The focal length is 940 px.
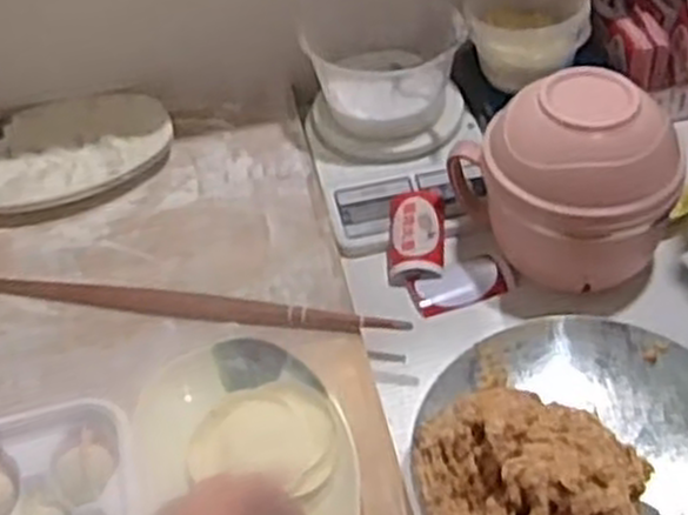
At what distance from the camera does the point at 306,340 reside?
0.697 meters

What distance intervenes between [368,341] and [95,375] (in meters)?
0.202

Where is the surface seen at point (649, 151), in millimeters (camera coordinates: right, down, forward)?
(225, -78, 673)

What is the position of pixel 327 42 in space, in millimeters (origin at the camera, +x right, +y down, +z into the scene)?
(-16, -205, 890)

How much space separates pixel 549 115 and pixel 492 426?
0.234m

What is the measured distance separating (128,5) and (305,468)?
51.0 cm

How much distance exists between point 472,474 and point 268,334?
7.75 inches

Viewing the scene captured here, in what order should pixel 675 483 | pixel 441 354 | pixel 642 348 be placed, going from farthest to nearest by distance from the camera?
pixel 441 354
pixel 642 348
pixel 675 483

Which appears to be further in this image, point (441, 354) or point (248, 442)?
point (441, 354)

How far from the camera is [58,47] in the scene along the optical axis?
909 millimetres

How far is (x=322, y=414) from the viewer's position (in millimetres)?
640

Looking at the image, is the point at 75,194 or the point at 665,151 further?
the point at 75,194

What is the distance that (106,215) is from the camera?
82.9 cm

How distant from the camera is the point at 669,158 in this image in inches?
26.95

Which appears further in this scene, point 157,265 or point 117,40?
point 117,40

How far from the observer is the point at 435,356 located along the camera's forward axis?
2.400ft

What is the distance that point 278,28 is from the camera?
0.931m

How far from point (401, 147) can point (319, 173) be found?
0.079 metres

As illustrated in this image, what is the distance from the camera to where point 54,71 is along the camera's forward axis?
918 millimetres

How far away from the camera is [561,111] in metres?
0.669

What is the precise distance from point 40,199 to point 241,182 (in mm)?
173

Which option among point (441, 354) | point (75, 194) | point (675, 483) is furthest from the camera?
point (75, 194)

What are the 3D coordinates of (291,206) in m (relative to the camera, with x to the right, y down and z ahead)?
(-0.045, -0.045, 0.817)
